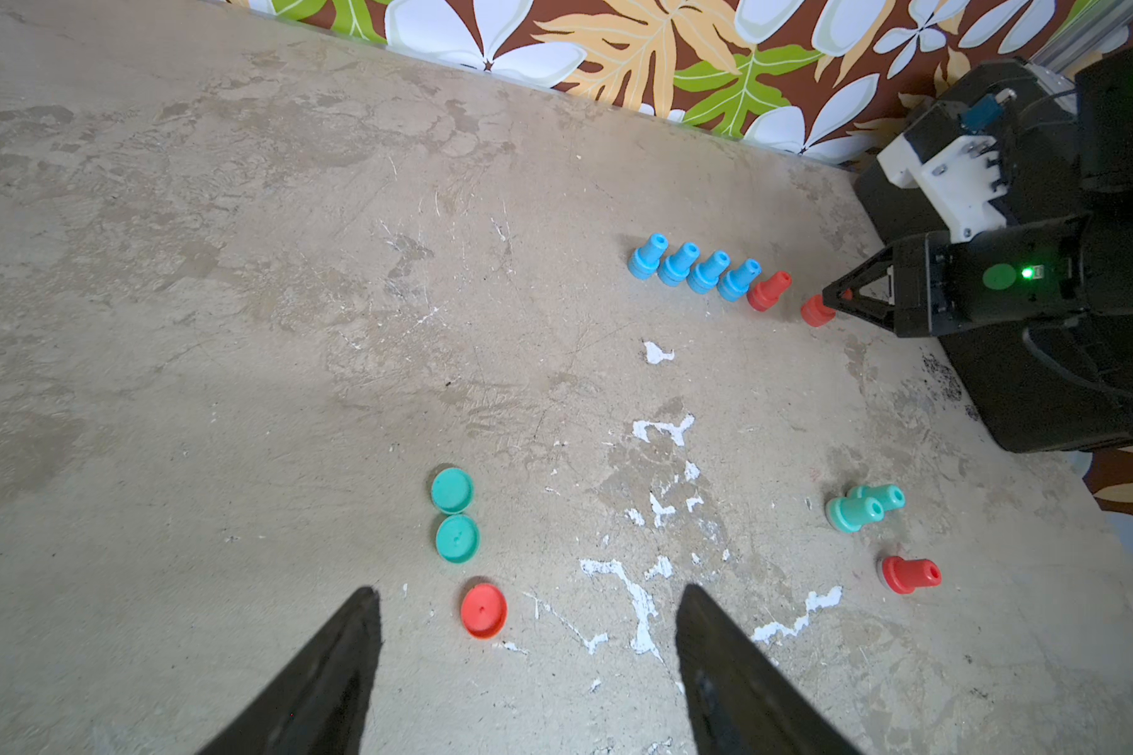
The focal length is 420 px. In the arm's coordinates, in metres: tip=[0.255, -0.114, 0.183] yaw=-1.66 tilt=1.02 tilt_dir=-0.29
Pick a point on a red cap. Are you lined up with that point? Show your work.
Red cap: pixel (484, 609)
Where the gripper would land if it went straight down: (439, 623)
Gap right in the picture ≈ 0.026 m
Gap up in the picture ≈ 0.006 m
Picture right, in the arm's axes = (cos(yaw), sin(yaw)) = (cos(-1.66), sin(-1.66)) = (-0.089, -0.996)
Picture up, in the arm's axes = (-sin(yaw), cos(yaw)) = (0.996, -0.089)
Move = gap right × picture right + gap up × picture up = 0.026 × (-0.089, -0.996) + 0.006 × (0.996, -0.089) = (0.004, -0.026) m
New position = tip + move = (0.255, -0.114) + (0.004, -0.026) = (0.259, -0.140) m
Distance to move = √(0.004² + (-0.026)²) = 0.026 m
Lined up (within 0.02 m)? 0.026 ≥ 0.02, so no
